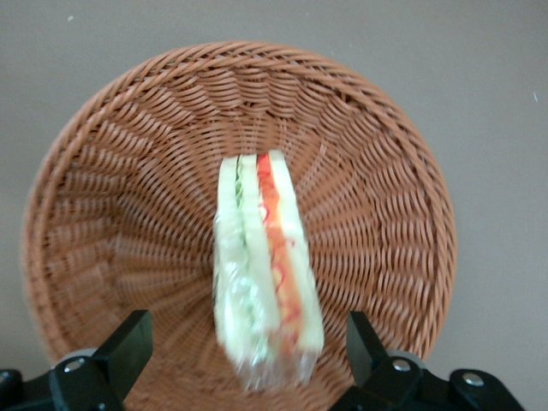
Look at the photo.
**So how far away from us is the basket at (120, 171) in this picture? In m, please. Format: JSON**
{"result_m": 0.248}

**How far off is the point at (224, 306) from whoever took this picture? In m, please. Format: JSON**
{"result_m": 0.174}

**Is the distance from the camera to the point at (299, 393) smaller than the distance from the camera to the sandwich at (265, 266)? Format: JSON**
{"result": false}

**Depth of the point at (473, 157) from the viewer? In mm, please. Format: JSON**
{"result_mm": 281}

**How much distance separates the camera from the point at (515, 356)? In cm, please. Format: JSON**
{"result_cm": 29.8}

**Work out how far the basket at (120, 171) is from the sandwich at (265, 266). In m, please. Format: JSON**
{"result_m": 0.146}

